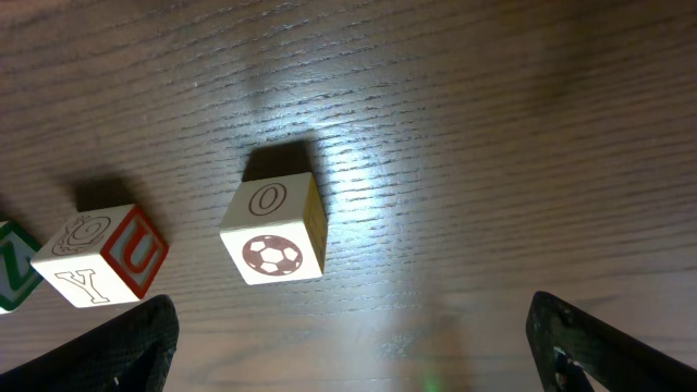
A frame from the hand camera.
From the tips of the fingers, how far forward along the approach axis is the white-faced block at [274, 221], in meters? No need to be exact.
Approx. 0.03 m.

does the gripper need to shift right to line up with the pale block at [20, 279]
Nope.

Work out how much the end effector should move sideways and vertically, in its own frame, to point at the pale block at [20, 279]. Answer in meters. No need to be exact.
Left: 0.15 m, down: 0.03 m.

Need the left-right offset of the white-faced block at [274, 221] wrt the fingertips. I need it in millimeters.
Left: 23 mm.

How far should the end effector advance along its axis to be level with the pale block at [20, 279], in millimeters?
Approx. 54 mm.

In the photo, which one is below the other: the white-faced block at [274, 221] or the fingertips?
The fingertips.

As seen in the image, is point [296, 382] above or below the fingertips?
Below.

